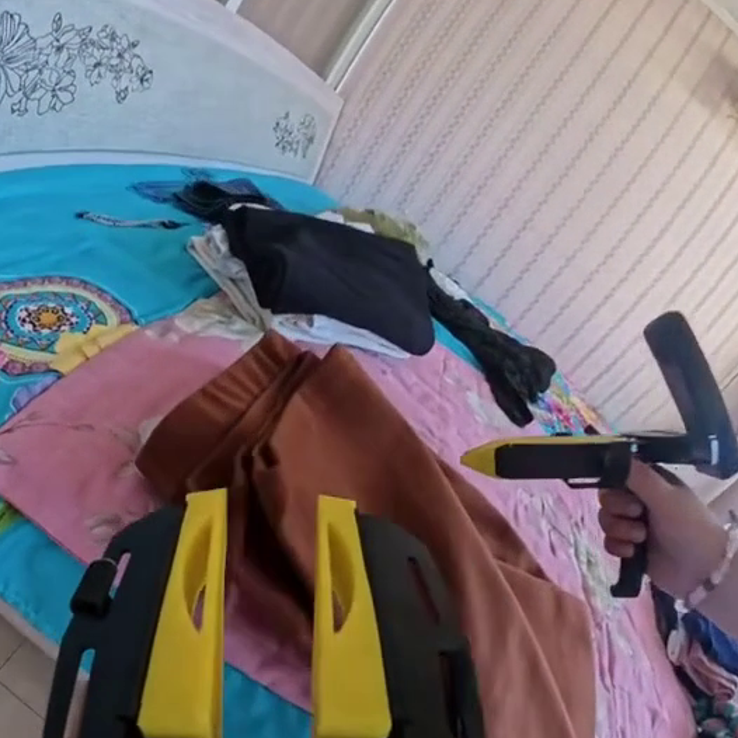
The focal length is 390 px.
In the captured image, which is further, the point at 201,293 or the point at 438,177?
the point at 438,177

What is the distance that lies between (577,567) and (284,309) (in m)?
0.701

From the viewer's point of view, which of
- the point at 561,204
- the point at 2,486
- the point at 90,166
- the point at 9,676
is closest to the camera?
the point at 2,486

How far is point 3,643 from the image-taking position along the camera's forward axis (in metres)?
0.398

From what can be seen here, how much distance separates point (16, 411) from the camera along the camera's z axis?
0.247 metres

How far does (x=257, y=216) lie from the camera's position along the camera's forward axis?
1.971 feet

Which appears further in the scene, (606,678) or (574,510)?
(574,510)

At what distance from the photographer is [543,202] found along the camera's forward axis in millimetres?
2036

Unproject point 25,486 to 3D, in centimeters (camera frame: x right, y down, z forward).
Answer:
(-25.5, 7.1, 21.1)

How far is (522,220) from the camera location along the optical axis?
210.3cm

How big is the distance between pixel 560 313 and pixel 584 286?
0.209m

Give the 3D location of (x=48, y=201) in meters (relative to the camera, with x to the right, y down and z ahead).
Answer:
(-0.561, -0.372, 0.573)

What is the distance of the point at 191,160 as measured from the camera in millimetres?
1162

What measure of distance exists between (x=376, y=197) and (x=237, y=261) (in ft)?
6.102

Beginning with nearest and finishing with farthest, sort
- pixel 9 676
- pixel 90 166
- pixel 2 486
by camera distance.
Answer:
pixel 2 486
pixel 9 676
pixel 90 166

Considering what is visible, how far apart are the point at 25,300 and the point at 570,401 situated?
194.0cm

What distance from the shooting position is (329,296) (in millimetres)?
554

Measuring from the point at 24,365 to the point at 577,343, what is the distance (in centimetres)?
251.2

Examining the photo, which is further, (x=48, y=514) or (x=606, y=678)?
(x=606, y=678)

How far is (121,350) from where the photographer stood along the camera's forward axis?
36.7cm

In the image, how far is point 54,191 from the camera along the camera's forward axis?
61.4 centimetres

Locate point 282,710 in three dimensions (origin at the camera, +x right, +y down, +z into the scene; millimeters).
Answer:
(-53, 250, 212)

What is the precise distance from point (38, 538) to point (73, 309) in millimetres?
291
